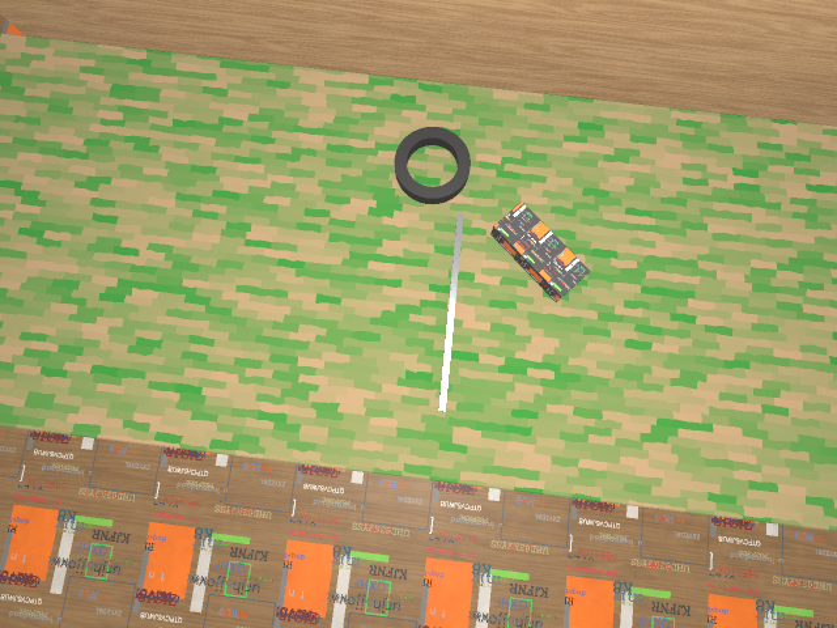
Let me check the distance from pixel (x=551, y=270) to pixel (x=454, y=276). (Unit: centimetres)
13.5
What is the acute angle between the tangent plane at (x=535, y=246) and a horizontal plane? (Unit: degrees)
0
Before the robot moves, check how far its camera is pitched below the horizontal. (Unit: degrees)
80
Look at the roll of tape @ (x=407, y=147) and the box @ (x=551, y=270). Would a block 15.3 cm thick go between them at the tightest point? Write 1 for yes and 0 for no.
0
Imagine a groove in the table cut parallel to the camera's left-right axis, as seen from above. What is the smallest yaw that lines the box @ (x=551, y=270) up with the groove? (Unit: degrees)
48
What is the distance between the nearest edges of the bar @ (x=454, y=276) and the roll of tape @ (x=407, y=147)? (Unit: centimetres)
2.7
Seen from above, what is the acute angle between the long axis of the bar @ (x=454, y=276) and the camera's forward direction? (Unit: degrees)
6
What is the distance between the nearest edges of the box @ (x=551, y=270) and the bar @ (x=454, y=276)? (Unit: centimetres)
4.2
